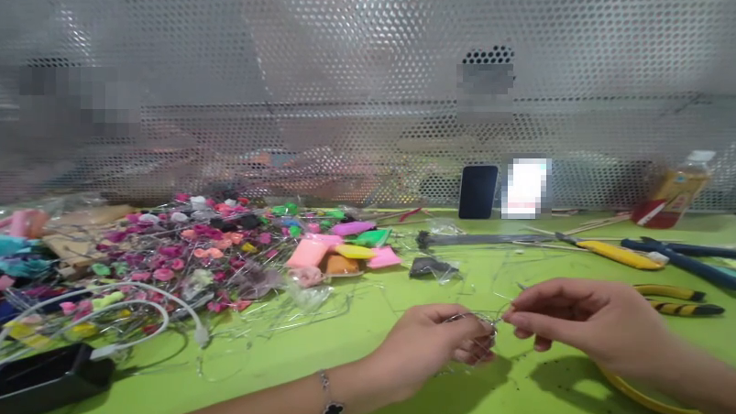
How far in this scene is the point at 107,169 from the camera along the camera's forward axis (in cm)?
85.7

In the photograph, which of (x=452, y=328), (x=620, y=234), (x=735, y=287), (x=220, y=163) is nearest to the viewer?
(x=452, y=328)

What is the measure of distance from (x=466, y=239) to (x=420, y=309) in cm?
31.0

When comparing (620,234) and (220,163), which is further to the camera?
(220,163)

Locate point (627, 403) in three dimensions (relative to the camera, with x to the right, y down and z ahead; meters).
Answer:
(0.234, 0.233, 0.196)

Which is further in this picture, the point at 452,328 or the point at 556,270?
the point at 556,270

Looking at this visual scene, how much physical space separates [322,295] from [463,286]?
20.5 cm

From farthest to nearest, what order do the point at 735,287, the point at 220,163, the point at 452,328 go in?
the point at 220,163 → the point at 735,287 → the point at 452,328

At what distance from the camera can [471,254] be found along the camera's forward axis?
47.8cm

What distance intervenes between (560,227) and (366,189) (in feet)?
1.666

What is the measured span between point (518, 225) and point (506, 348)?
0.383 m

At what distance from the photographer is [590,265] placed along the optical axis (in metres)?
0.417

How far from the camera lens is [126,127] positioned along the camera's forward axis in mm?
1286

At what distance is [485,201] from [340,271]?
14.54 inches

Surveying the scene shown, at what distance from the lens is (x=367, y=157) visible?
105.4cm

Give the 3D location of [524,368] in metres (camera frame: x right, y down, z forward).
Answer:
(0.159, 0.218, 0.244)

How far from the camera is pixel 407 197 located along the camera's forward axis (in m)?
0.754

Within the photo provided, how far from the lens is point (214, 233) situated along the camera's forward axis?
1.511 feet

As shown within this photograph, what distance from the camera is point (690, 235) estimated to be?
487 mm

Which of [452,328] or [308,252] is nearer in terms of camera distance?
[452,328]

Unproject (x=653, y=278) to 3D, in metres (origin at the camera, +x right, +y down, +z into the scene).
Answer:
(0.438, 0.140, 0.379)

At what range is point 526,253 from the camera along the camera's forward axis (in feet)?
1.537

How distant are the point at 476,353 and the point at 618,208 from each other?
63.6 cm
